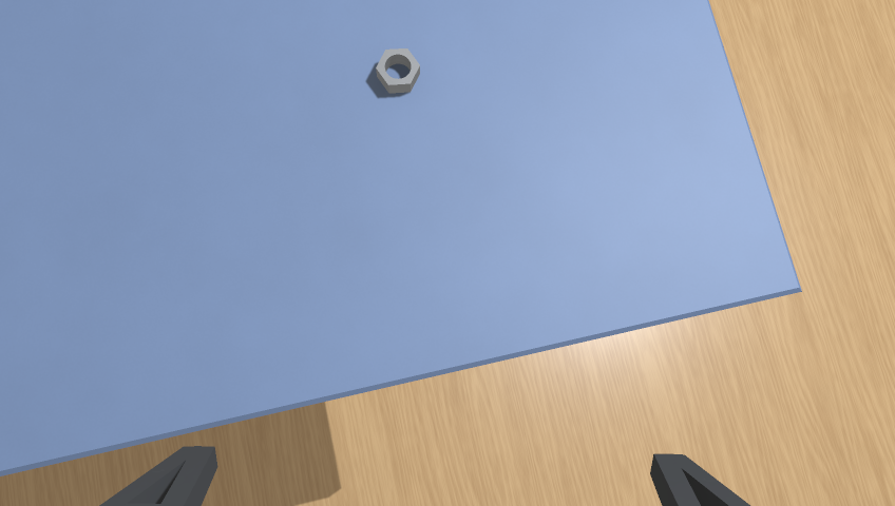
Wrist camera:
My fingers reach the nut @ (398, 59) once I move 1.8 cm to the left, 3.8 cm up and 20.6 cm forward.
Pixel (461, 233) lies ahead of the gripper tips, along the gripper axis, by 16.9 cm.
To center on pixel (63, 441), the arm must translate left.
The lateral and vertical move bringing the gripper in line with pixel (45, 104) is 16.4 cm to the left and 2.1 cm up.
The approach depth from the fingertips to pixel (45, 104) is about 19.1 cm.
